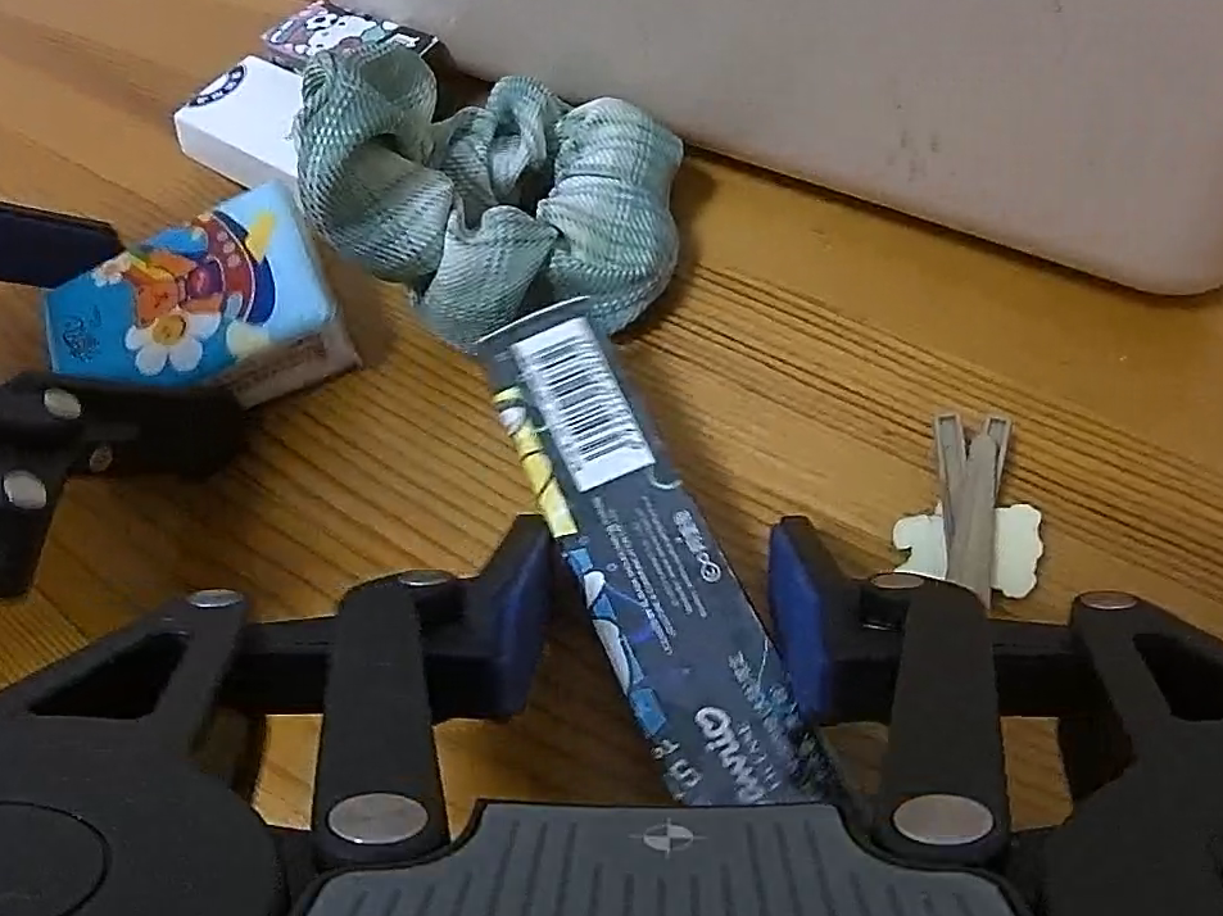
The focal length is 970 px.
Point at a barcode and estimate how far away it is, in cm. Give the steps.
Location: (583, 406)
Opposite edges: (545, 423), (620, 386)
Size in pixels = sqrt((620 - 545)^2 + (423 - 386)^2) = 84 px
Actual size: about 1.4 cm
Depth = focal length * actual size / size in pixels = 970 * 1.4 / 84 = 16.2 cm
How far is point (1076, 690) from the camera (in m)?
0.083
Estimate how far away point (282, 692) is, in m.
0.084
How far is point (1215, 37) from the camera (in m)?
0.146
